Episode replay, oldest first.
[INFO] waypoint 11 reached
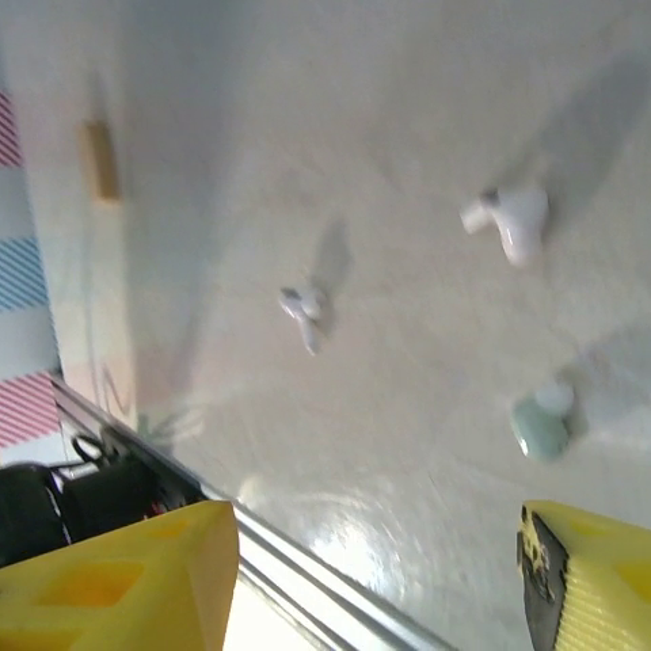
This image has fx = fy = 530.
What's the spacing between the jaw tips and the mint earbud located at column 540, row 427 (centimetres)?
10.4
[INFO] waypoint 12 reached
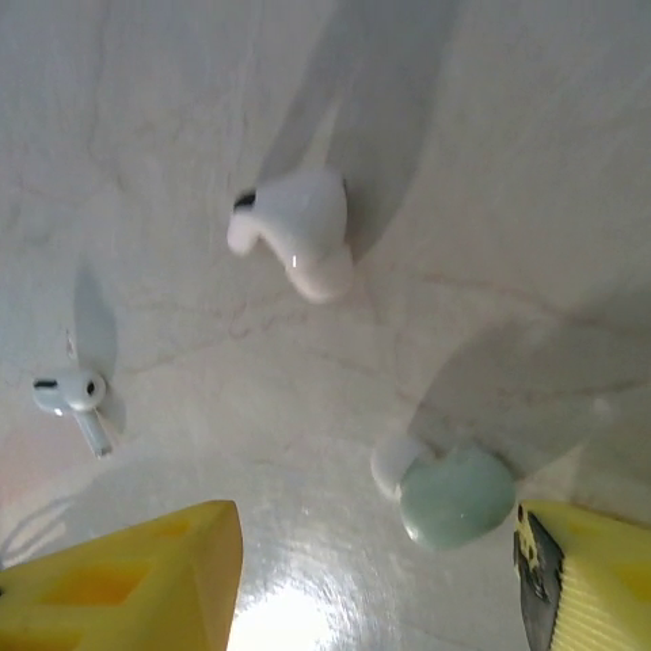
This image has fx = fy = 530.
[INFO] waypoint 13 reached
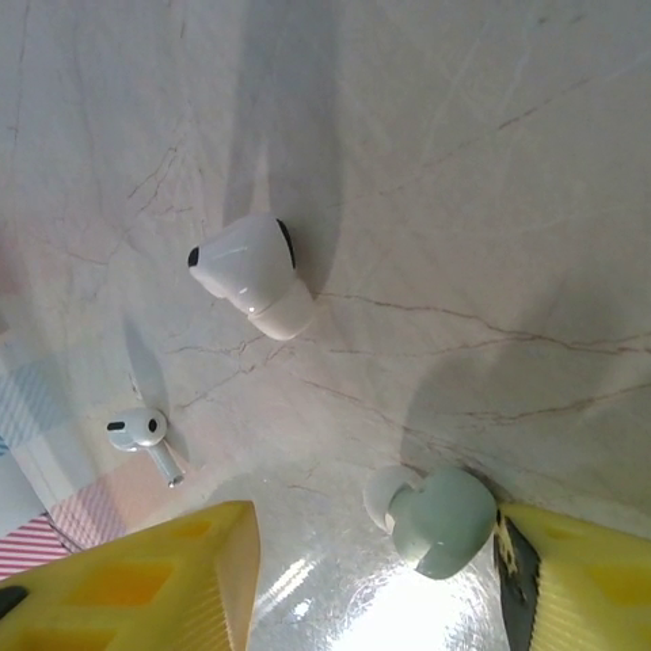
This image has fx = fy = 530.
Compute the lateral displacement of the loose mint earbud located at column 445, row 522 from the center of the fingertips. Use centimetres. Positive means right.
1.1
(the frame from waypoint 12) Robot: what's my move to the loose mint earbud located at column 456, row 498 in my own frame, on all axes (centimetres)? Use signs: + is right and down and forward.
(1.4, -0.2, 0.5)
